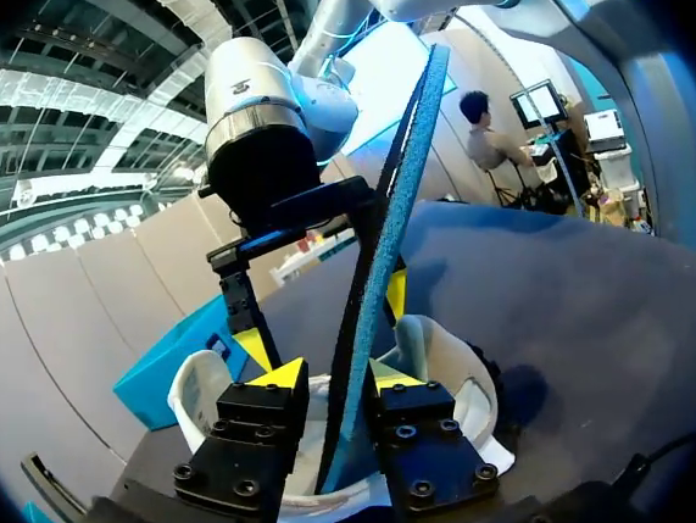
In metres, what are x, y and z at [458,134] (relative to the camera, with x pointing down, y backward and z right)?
(-0.995, -1.725, 0.884)

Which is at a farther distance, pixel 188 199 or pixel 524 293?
pixel 188 199

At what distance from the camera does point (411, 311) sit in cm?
35.6

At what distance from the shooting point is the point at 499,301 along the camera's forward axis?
25.8 centimetres

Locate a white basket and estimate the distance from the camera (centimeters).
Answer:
(461,372), 10.7 centimeters

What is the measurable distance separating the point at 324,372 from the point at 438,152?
2.059 metres

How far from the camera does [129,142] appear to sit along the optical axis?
3477 millimetres

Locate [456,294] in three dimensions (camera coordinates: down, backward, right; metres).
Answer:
(0.044, -0.326, 0.147)

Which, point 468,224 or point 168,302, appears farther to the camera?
point 168,302

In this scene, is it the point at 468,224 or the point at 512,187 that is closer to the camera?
the point at 468,224

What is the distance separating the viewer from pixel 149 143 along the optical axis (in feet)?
14.517

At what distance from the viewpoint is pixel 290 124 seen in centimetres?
14.4

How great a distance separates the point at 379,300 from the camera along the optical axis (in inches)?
2.81

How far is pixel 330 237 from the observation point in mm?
1845

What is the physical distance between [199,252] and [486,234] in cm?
266.1

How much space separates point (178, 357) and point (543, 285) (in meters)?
0.522

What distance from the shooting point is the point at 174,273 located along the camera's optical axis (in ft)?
6.960

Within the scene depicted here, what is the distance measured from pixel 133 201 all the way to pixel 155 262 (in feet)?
17.604

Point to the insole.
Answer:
[393, 207]
